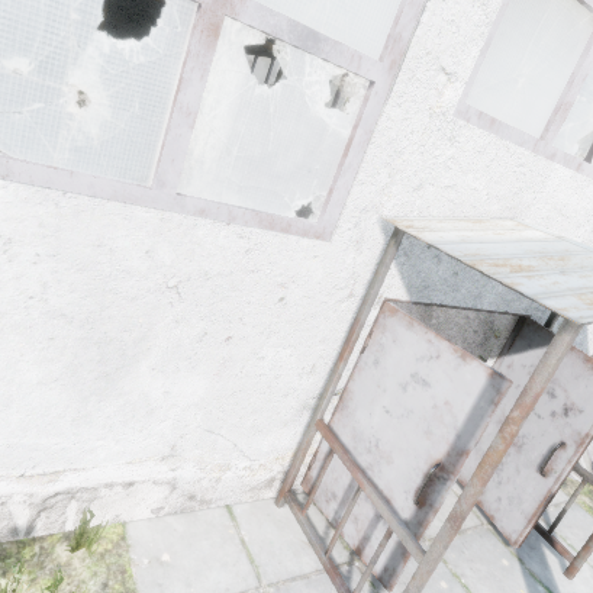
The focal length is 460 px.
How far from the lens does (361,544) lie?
443 cm

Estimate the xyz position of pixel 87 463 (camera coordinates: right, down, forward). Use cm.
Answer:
(-156, 122, 343)

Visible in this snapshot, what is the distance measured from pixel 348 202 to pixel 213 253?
1100 millimetres

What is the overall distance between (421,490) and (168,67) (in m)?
19.6

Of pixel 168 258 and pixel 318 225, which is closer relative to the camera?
pixel 168 258

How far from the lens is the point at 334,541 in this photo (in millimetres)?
4083

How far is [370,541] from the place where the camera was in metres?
4.36

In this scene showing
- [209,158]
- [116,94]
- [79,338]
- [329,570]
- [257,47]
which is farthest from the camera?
[257,47]

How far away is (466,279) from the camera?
4661 mm

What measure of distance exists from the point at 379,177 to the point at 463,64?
1.01 metres

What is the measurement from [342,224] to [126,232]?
161 cm

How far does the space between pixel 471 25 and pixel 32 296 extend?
11.3ft

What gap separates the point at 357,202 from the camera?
3.51m

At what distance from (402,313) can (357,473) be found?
1348 mm

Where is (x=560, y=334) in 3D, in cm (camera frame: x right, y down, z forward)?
(145, 19, 274)

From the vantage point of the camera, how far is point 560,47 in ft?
24.0

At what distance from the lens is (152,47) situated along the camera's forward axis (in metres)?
17.9

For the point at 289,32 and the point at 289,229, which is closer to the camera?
the point at 289,32

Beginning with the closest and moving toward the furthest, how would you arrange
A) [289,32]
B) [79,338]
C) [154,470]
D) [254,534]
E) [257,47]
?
[289,32] < [79,338] < [154,470] < [254,534] < [257,47]

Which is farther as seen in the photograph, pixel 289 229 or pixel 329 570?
pixel 329 570

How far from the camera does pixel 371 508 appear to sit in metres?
4.35

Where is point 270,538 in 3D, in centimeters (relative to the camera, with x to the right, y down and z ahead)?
(-26, 216, 436)

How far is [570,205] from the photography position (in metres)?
4.94
